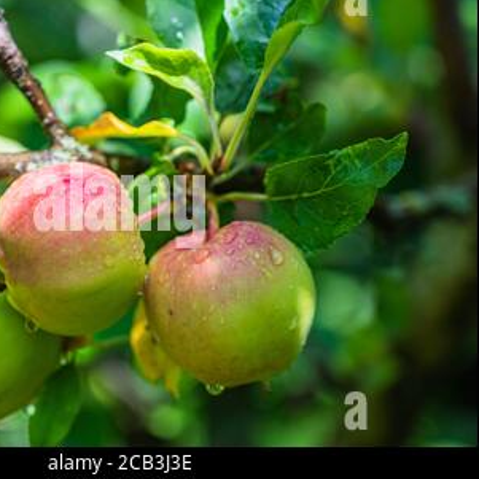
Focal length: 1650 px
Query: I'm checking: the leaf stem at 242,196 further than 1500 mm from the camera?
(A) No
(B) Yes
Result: A
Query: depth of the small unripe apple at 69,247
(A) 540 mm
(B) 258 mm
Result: A
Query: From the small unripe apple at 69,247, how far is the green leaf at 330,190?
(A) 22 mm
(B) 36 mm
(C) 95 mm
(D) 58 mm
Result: C
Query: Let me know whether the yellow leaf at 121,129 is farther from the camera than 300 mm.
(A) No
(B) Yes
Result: B
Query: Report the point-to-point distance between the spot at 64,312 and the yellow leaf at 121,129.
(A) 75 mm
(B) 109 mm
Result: A
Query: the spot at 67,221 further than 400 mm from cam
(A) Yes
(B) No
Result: A
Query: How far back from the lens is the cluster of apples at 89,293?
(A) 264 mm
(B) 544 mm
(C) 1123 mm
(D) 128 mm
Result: B
